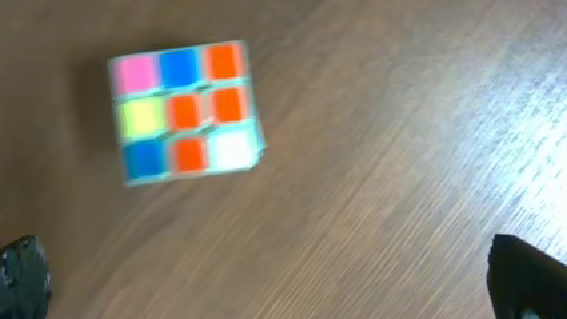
1. Distance from the end of the fingers to the colour cube at (190,135), please. Answer in millimeters. A rough figure will do. Leave out the unit.
98
